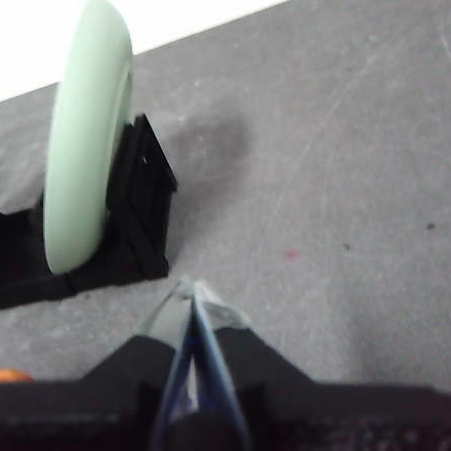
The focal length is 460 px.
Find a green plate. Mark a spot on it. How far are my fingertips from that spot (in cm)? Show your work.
Where the fingertips would meet: pixel (193, 292), depth ≈ 13.4 cm
Green plate: pixel (88, 134), depth ≈ 25.8 cm
Forward = object depth - fingertip depth = 25.8 - 13.4 = 12.4 cm
Right of the fingertips ≈ -5.8 cm
Down from the fingertips ≈ -6.4 cm
Straight-line distance = √(forward² + right² + down²) = √(12.4² + (-5.8)² + (-6.4)²) = 15.1 cm
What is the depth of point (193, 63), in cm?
65.0
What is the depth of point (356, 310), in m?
0.272
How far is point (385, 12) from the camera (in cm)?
56.0
